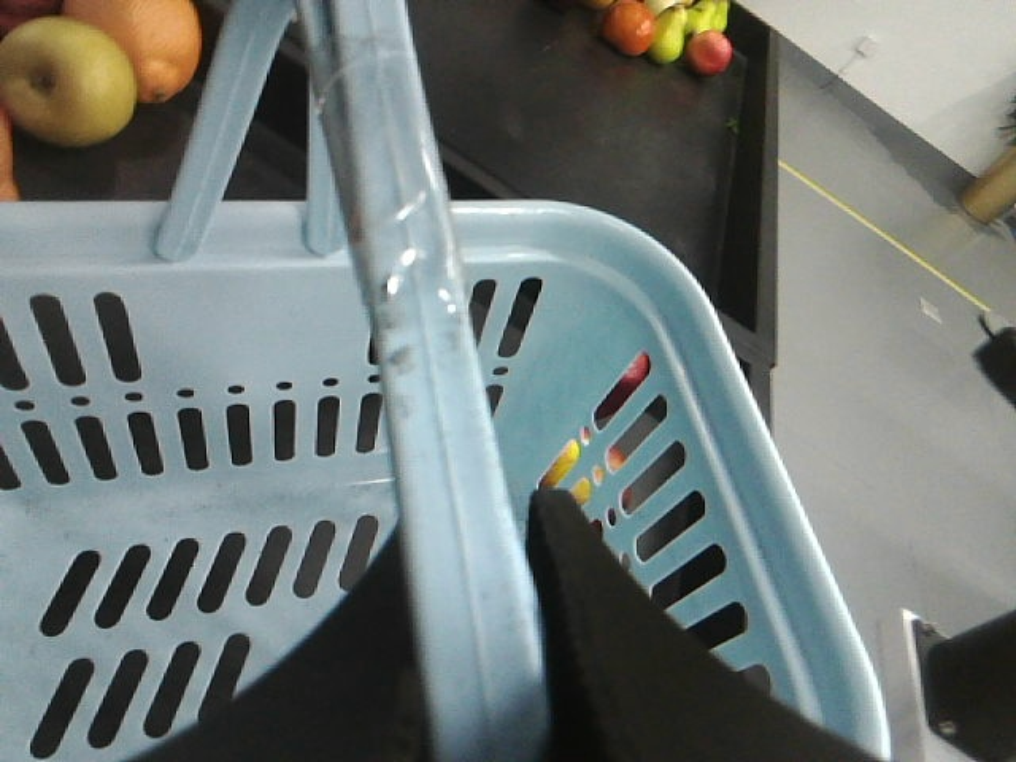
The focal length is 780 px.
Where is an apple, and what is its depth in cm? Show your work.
Pixel: (707, 51)
Edges: (685, 53), (732, 53)
Size in the image = 732 - 685 = 47 px
True size ≈ 8.1 cm
Depth = focal length · true size / size in the image = 780 · 8.1 / 47 = 134.4 cm
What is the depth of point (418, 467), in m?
0.09
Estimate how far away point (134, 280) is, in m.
0.23
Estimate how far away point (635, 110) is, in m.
1.16
